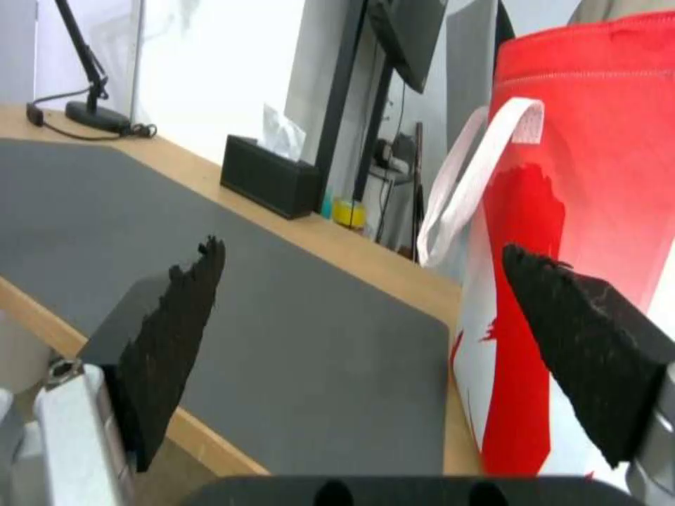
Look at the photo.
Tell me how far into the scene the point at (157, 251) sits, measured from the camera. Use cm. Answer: ~48.3 cm
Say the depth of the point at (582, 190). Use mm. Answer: ~226 mm
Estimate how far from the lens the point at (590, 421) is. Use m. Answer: ~0.093 m
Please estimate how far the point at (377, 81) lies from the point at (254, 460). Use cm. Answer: ~138.0 cm
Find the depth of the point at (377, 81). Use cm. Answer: ~146.8 cm
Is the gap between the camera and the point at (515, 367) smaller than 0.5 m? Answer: Yes
